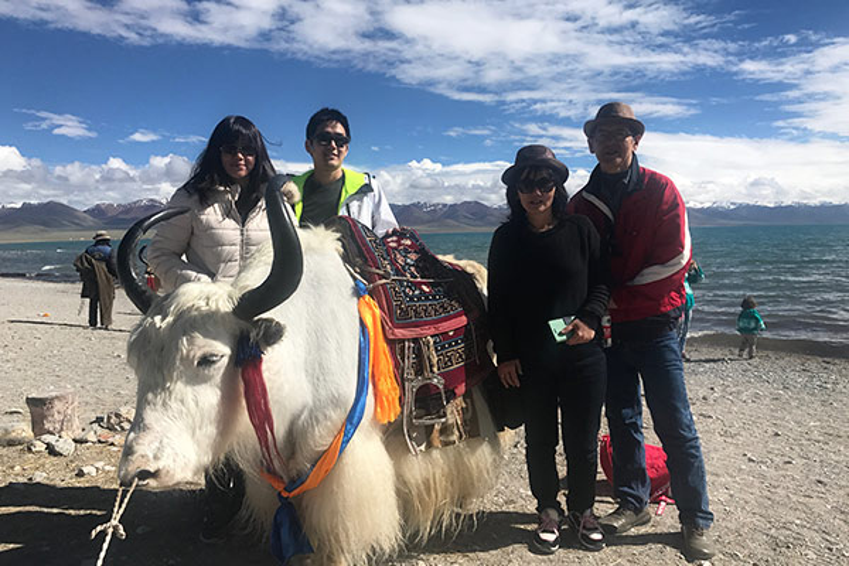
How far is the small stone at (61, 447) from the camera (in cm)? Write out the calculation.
Opposite edges: (44, 443), (76, 445)
Actual span: about 21.1 cm
Span in pixels = sqrt((76 - 44)^2 + (445 - 443)^2) = 32 px
Focal length: about 570 px
Distance from the camera = focal length * actual span / span in pixels = 570 * 21.1 / 32 = 375.8 cm
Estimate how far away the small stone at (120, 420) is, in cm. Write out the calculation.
Opposite edges: (103, 419), (133, 419)
Actual span: about 22.2 cm
Span in pixels = 133 - 103 = 30 px
Distance from the camera = focal length * actual span / span in pixels = 570 * 22.2 / 30 = 421.8 cm
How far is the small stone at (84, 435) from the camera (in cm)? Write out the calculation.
Opposite edges: (73, 438), (98, 438)
Actual span: about 17.6 cm
Span in pixels = 98 - 73 = 25 px
Distance from the camera = focal length * actual span / span in pixels = 570 * 17.6 / 25 = 401.3 cm
